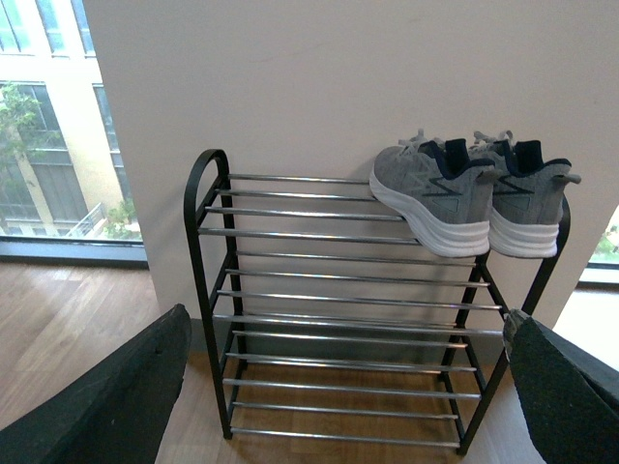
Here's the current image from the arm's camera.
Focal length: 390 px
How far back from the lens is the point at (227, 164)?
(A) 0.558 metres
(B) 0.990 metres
A
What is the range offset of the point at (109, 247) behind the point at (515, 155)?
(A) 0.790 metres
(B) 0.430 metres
A
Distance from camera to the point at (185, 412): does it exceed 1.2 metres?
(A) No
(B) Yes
A
